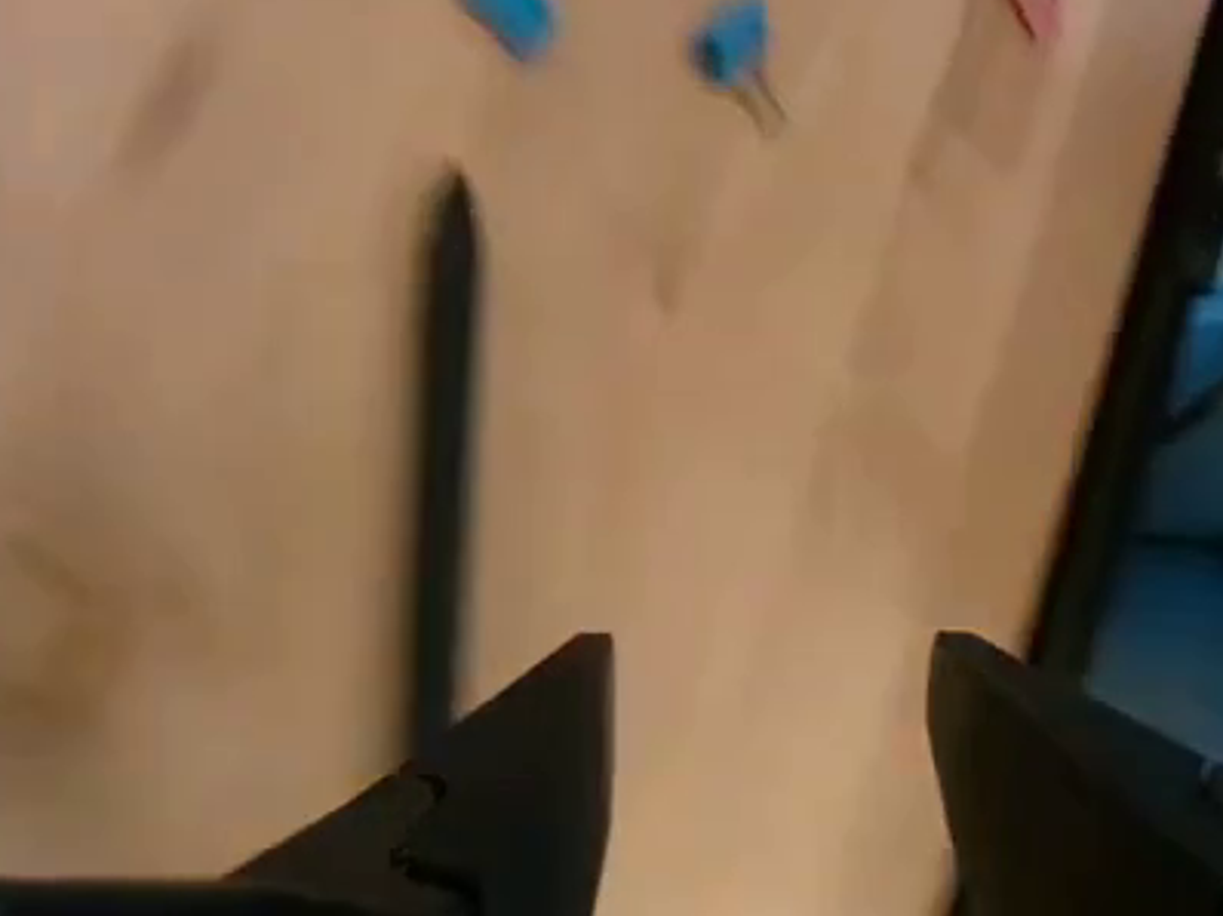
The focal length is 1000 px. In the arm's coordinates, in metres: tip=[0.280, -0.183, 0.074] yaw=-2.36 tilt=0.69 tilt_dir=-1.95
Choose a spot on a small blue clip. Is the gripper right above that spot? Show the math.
Small blue clip: pixel (505, 1)
Where the gripper would land: (435, 579)
Error right in the image ~ 0.014 m
Error up in the image ~ 0.099 m
Image right, in the arm's axes = (cos(yaw), sin(yaw)) = (cos(-2.36), sin(-2.36)) = (-0.710, -0.704)
Image up, in the arm's axes = (-sin(yaw), cos(yaw)) = (0.704, -0.710)
Move = error right * image right + error up * image up = 0.014 * (-0.710, -0.704) + 0.099 * (0.704, -0.710) = (0.060, -0.080) m
Target = tip + move = (0.280, -0.183) + (0.060, -0.080) = (0.340, -0.263) m
Distance to move = sqrt(0.060**2 + (-0.080)**2) = 0.100 m
Lined up (within 0.02 m)? 0.100 >= 0.02, so no
